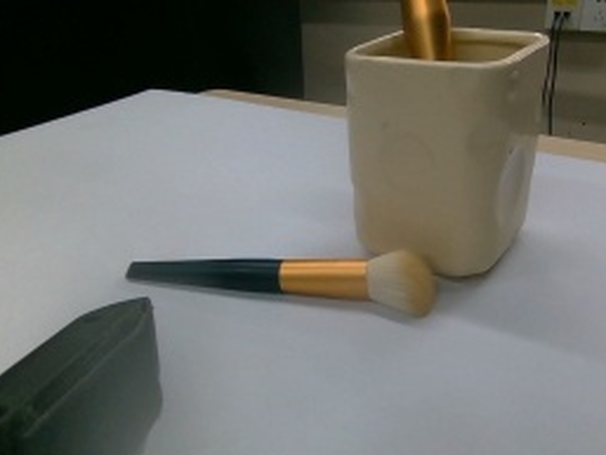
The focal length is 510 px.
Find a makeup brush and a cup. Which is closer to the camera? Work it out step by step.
Makeup brush: at (390, 279), depth: about 24.3 cm
Cup: at (442, 114), depth: about 22.0 cm
Comparison: 22.0 < 24.3
Answer: cup
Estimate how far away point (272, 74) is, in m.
1.39
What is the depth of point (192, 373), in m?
0.23
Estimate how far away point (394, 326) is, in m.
0.24
